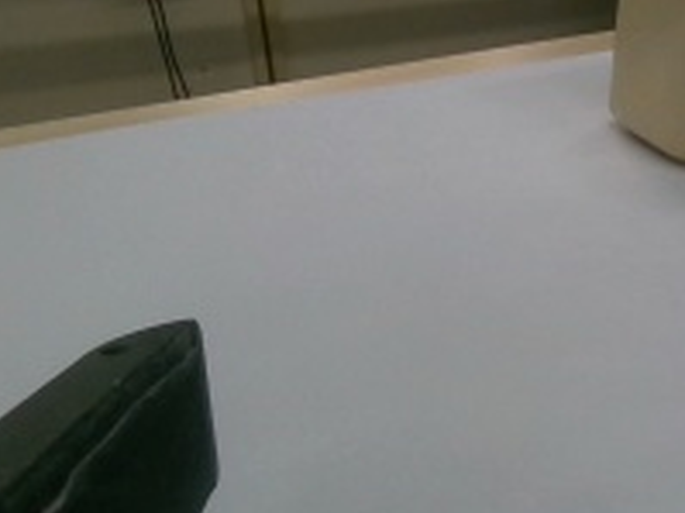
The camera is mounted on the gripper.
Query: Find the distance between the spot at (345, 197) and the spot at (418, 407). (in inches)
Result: 5.8 inches
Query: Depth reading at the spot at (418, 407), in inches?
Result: 9.2 inches
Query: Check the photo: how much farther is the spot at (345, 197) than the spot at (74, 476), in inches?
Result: 11.3 inches
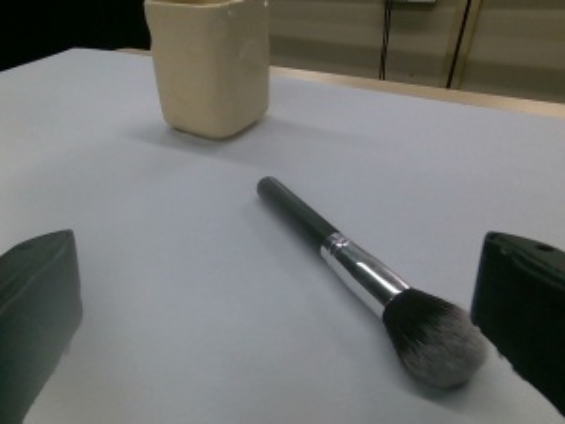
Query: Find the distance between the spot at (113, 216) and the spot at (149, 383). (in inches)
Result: 5.2 inches
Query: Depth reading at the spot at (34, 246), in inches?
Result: 2.9 inches
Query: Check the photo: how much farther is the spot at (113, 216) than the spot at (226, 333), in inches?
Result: 2.9 inches
